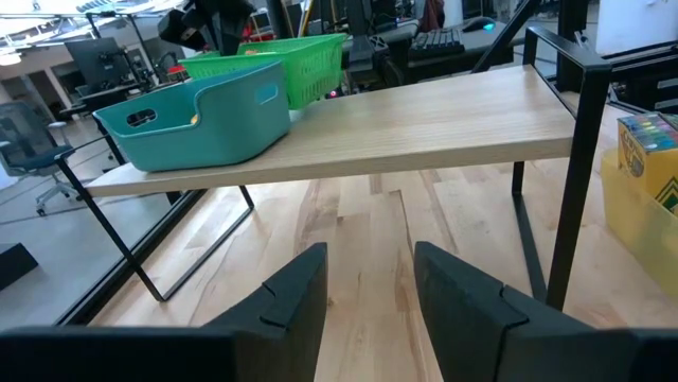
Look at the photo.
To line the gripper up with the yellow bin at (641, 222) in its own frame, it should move 21.7 cm to the right and 5.3 cm down.
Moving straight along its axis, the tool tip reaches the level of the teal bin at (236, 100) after 16.1 cm.
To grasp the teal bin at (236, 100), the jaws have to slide left.
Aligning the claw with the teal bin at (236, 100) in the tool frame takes 8.7 cm to the left and 3.4 cm up.
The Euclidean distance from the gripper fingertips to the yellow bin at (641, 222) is 26.4 cm.
